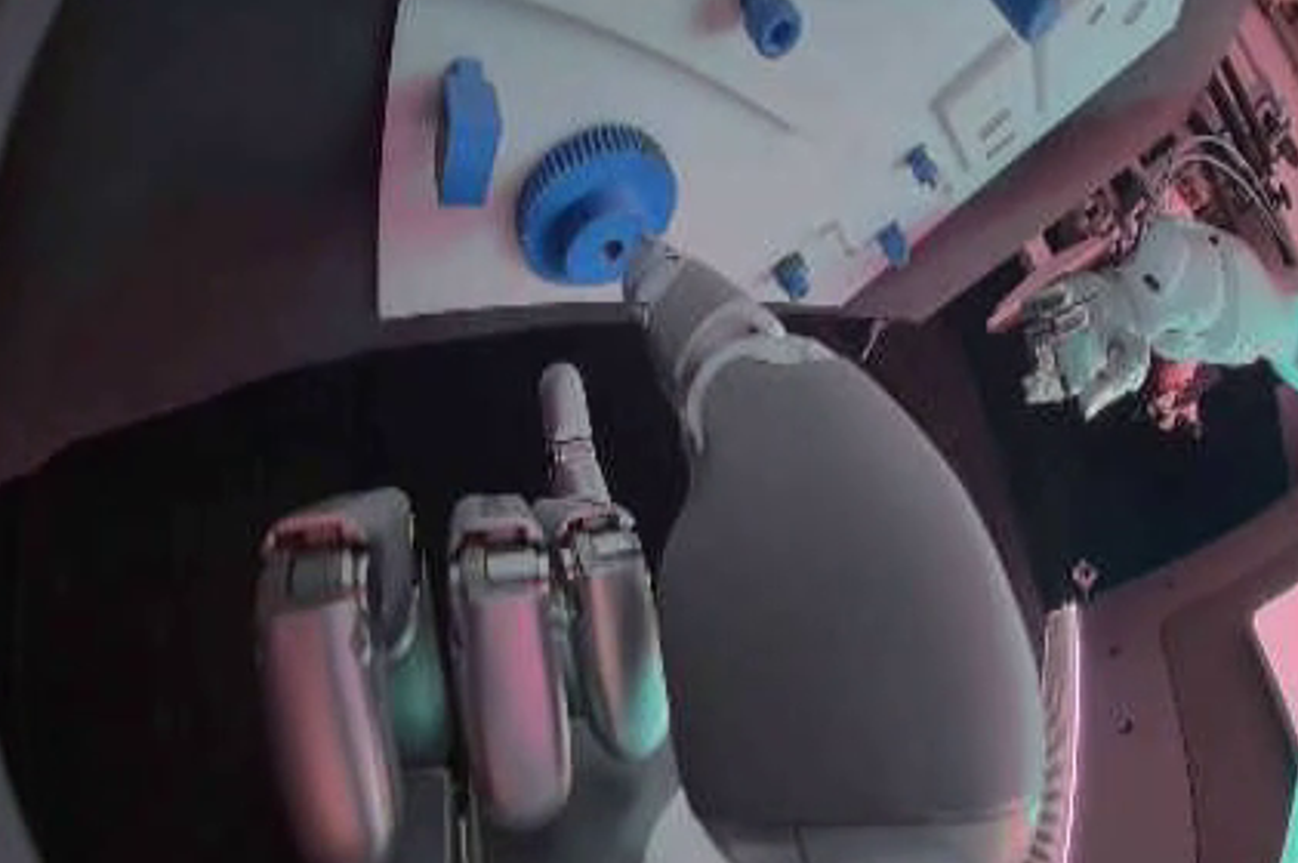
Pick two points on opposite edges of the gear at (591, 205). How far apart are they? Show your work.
Actual span ≈ 5.6 cm
Endpoints: (530, 268), (654, 143)
Span in the image = √((654 - 530)² + (268 - 143)²) = 176 px
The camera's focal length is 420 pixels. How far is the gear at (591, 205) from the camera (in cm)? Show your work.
Depth = focal length × actual span / span in the image = 420 × 5.6 / 176 = 13.4 cm
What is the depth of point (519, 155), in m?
0.114
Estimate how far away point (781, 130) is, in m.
0.152
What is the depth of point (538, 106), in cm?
10.2
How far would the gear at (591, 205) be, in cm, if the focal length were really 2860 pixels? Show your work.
Depth = focal length × actual span / span in the image = 2860 × 5.6 / 176 = 91.0 cm
